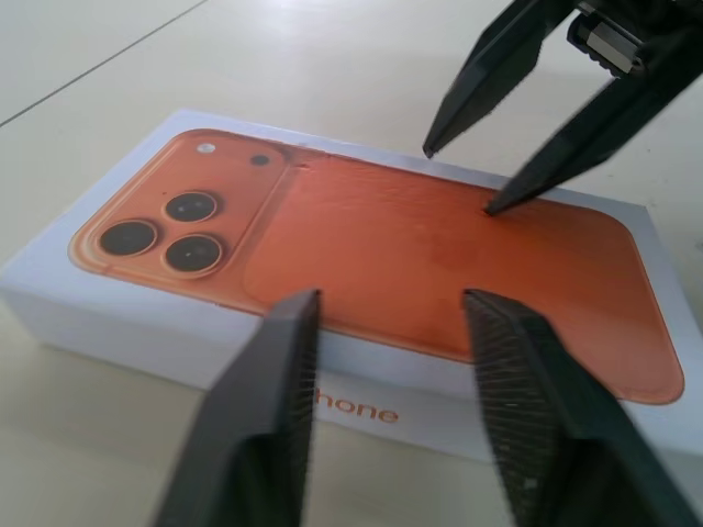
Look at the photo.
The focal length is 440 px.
Q1. Which is further off, the point at (436,367) or the lid near (439,243)?
A1. the lid near (439,243)

Q2. So how far away from us is the point at (453,478) in this picture?
A2. 10.2 cm

Q3. Estimate the distance between the camera and the point at (617,48).
A3. 13.4 cm

Q4. What's the camera's distance to the point at (593,130)?
A4. 12.5 cm

